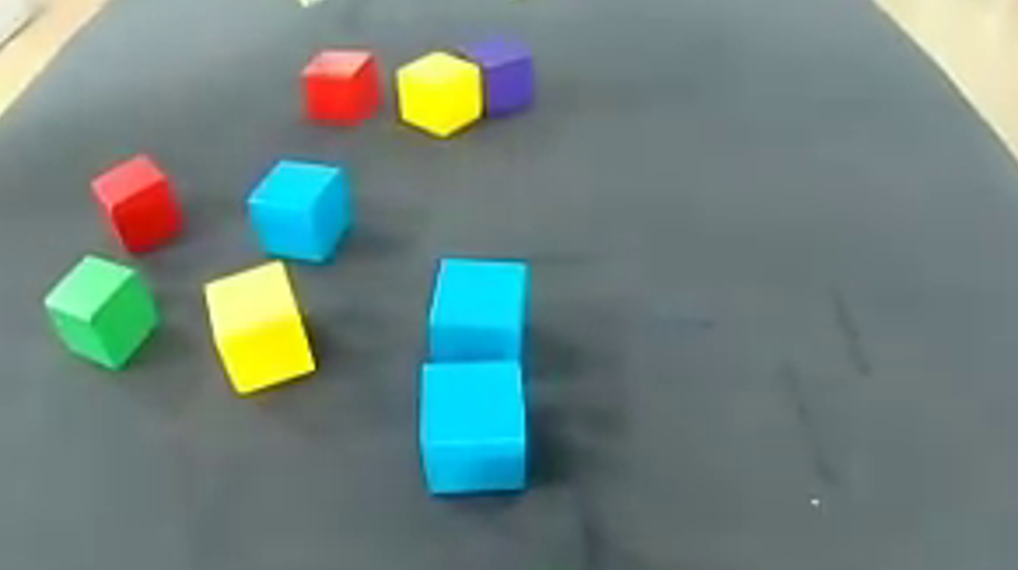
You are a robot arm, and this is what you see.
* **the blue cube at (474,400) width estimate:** 0.030 meters
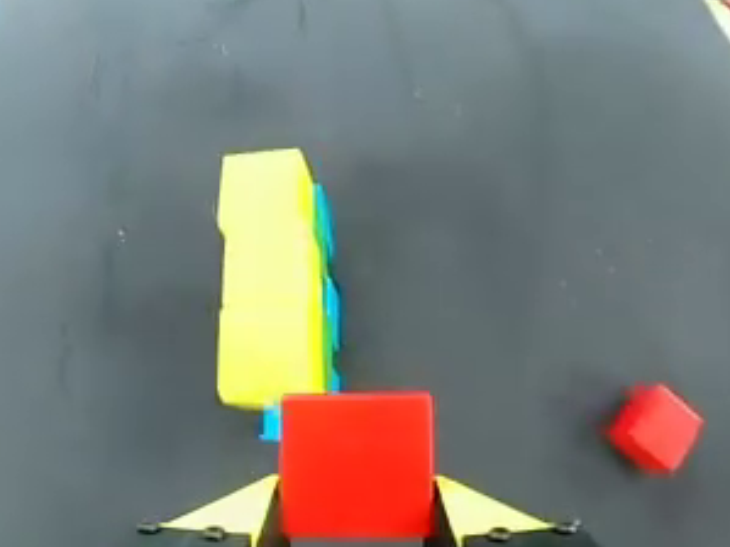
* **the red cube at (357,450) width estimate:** 0.030 meters
